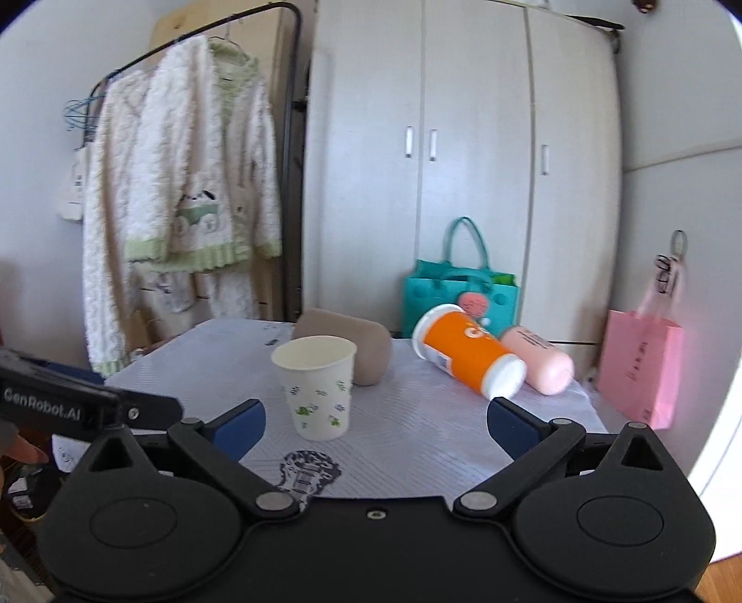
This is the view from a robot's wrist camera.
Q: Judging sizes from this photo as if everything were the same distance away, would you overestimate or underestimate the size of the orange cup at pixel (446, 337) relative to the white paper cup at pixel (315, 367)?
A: underestimate
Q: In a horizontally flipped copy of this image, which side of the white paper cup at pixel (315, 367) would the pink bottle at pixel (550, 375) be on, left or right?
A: left
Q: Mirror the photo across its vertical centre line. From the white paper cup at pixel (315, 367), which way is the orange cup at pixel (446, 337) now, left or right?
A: left
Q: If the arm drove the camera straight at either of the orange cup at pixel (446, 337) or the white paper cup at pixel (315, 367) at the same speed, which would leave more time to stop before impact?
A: the orange cup
